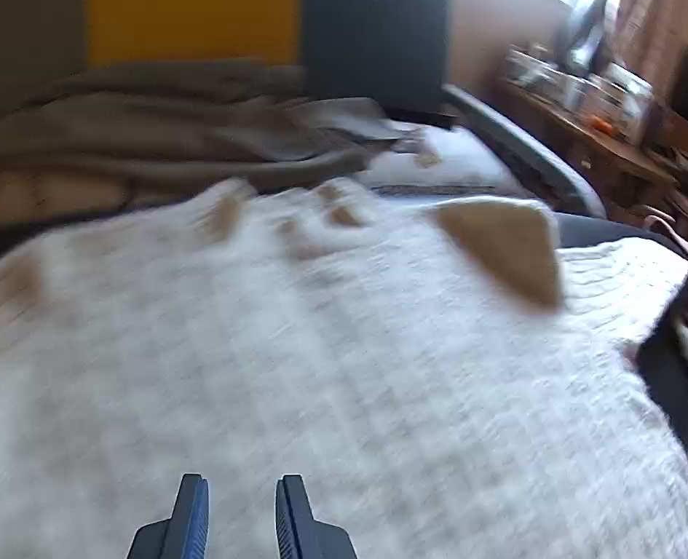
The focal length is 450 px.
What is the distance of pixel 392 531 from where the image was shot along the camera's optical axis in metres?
0.163

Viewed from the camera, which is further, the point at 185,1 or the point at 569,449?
the point at 185,1

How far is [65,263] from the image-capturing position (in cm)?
23.1

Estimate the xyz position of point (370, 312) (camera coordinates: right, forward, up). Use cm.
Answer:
(1.6, 26.4, -1.9)

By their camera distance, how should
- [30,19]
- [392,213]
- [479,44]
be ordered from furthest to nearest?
[479,44] → [30,19] → [392,213]

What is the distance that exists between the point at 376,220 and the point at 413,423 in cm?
17.4

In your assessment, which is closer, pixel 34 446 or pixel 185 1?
pixel 34 446

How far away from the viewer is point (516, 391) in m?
0.245

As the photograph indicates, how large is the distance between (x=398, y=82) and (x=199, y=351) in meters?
0.844

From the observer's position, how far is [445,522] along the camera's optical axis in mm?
172

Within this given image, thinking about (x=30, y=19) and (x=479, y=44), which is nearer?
(x=30, y=19)

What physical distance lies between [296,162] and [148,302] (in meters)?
0.419

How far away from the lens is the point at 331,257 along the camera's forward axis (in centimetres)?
29.5

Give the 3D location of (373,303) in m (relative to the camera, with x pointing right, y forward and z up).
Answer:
(0.018, 0.271, -0.014)

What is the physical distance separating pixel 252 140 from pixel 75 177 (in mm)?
251

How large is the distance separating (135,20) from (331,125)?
390 millimetres

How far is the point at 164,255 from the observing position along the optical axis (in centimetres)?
25.8

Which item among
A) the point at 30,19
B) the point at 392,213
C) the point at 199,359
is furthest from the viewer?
the point at 30,19

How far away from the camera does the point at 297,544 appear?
0.267 ft

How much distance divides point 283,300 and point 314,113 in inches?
21.56

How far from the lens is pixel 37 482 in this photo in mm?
137

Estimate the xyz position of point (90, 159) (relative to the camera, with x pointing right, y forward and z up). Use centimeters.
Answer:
(-32.2, 51.3, 17.5)

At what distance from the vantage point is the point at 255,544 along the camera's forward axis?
0.145 m
